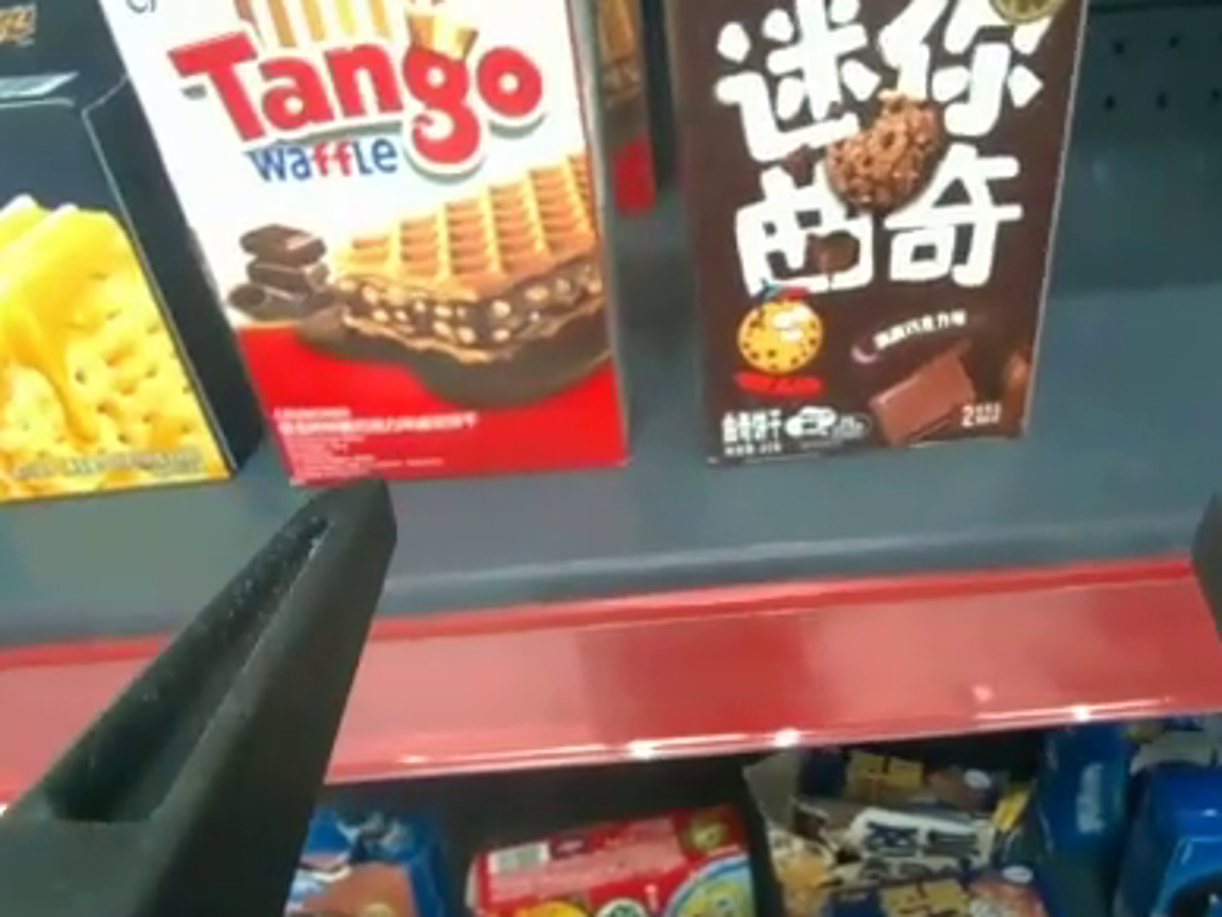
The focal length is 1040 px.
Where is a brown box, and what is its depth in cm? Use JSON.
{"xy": [877, 108], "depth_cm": 23.8}
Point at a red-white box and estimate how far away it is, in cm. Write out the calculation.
Position in the image: (373, 124)
Opposite edges: (201, 246), (603, 212)
Size in pixels = √((603 - 201)² + (246 - 212)²) = 403 px
True size ≈ 10.1 cm
Depth = focal length · true size / size in pixels = 1040 · 10.1 / 403 = 26.1 cm
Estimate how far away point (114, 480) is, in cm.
31.0
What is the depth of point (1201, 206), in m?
0.43
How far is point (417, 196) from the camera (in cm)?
24.9
